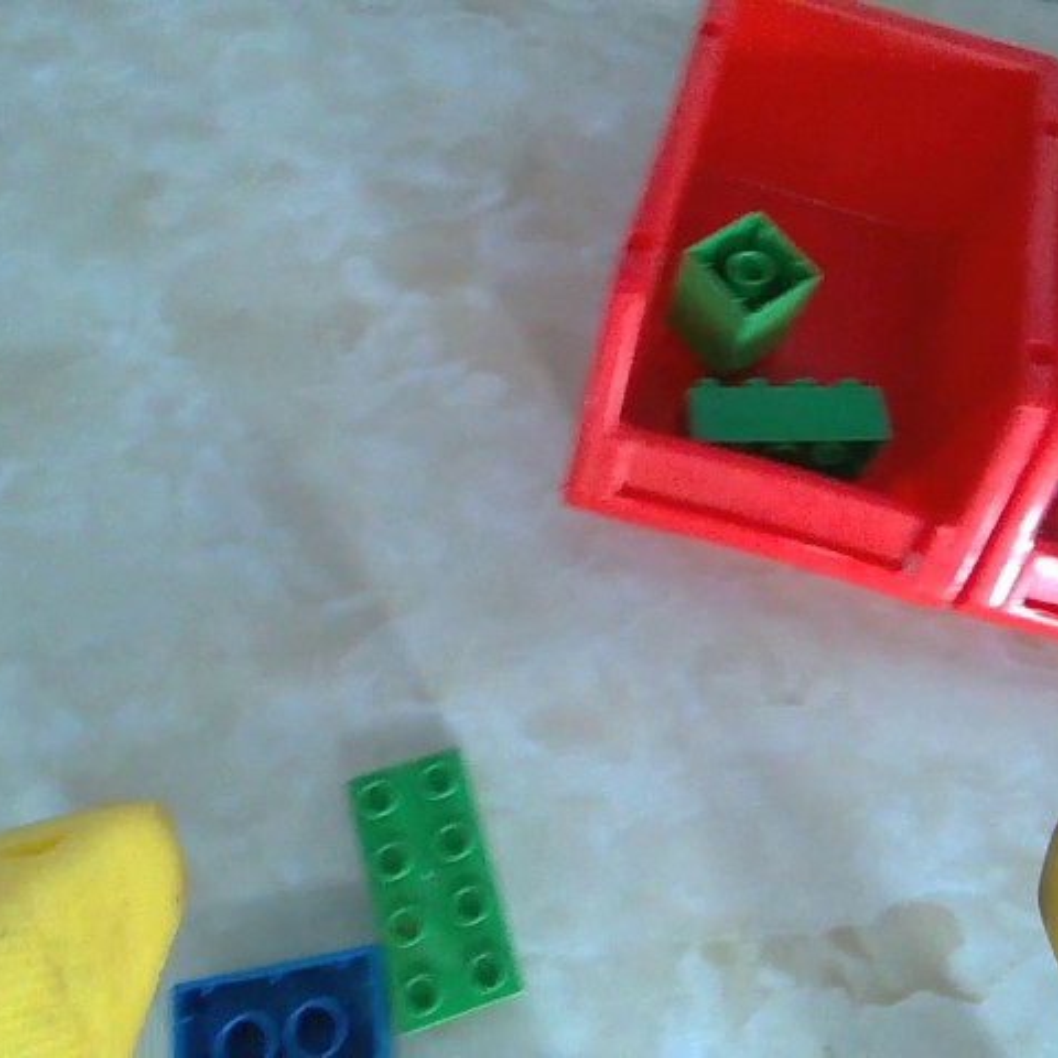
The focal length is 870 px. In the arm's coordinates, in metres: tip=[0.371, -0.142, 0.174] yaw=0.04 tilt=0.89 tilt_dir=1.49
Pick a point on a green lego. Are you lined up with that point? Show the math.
Green lego: pixel (435, 898)
Where the gripper would land if lowered straight down: (518, 900)
Error right in the image ~ -0.022 m
Error up in the image ~ 0.000 m
Image right, in the arm's axes = (cos(yaw), sin(yaw)) = (cos(0.04), sin(0.04)) = (0.999, 0.040)
Image up, in the arm's axes = (-sin(yaw), cos(yaw)) = (-0.040, 0.999)
Move = error right * image right + error up * image up = -0.022 * (0.999, 0.040) + 0.000 * (-0.040, 0.999) = (-0.022, -0.001) m
Target = tip + move = (0.371, -0.142) + (-0.022, -0.001) = (0.349, -0.143) m
Length of the move = sqrt((-0.022)**2 + (-0.001)**2) = 0.022 m
Lined up (within 0.02 m)? 0.022 >= 0.02, so no
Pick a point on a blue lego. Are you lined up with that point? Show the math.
Blue lego: pixel (307, 1008)
Where the gripper would land if lowered straight down: (518, 900)
Error right in the image ~ -0.050 m
Error up in the image ~ -0.025 m
Image right, in the arm's axes = (cos(yaw), sin(yaw)) = (cos(0.04), sin(0.04)) = (0.999, 0.040)
Image up, in the arm's axes = (-sin(yaw), cos(yaw)) = (-0.040, 0.999)
Move = error right * image right + error up * image up = -0.050 * (0.999, 0.040) + (-0.025) * (-0.040, 0.999) = (-0.049, -0.027) m
Target = tip + move = (0.371, -0.142) + (-0.049, -0.027) = (0.322, -0.169) m
Length of the move = sqrt((-0.049)**2 + (-0.027)**2) = 0.056 m
Lined up (within 0.02 m)? 0.056 >= 0.02, so no
